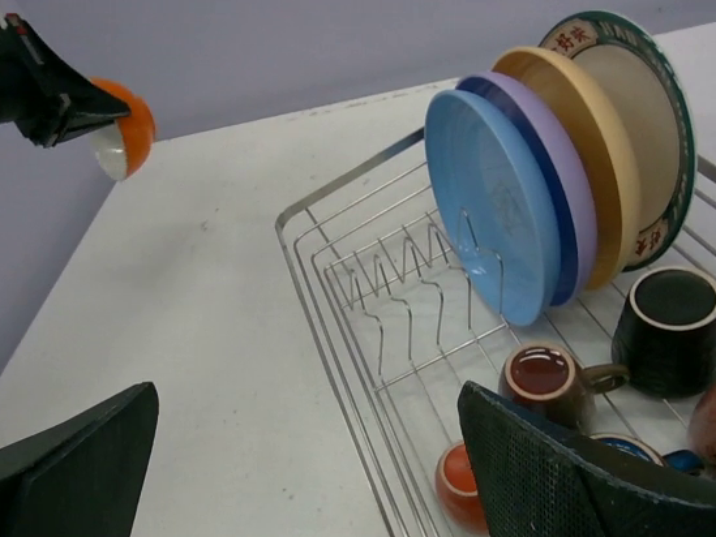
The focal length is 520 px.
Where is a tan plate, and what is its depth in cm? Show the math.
Pixel: (569, 90)
Edges: (536, 47), (628, 259)
Size in pixels = sqrt((628 - 536)**2 + (259 - 47)**2) = 231 px
Physical size ~ 15.8 cm
Distance = focal length * physical size / size in pixels = 520 * 15.8 / 231 = 35.6 cm
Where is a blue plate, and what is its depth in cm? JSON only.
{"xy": [485, 174], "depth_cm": 43.9}
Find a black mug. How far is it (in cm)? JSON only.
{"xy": [665, 334], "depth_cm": 31.5}
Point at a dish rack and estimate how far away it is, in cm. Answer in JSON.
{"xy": [401, 325], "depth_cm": 52.4}
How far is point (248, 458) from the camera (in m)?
0.524
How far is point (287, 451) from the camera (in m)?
0.507
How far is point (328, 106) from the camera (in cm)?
79.9
